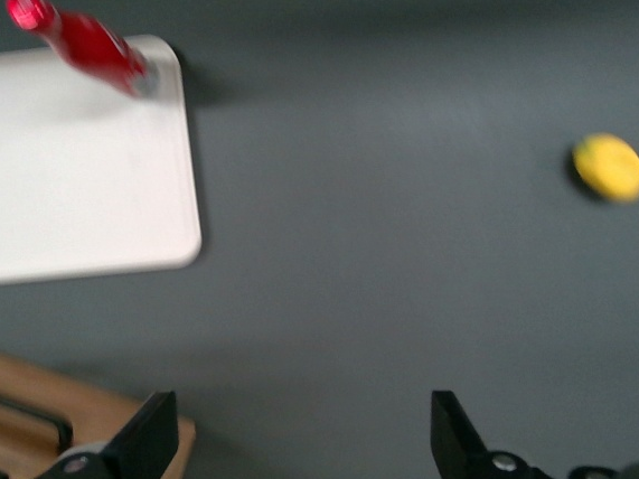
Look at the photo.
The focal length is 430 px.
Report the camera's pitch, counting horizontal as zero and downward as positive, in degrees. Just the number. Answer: 85
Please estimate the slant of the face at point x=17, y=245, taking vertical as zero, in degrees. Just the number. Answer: 90
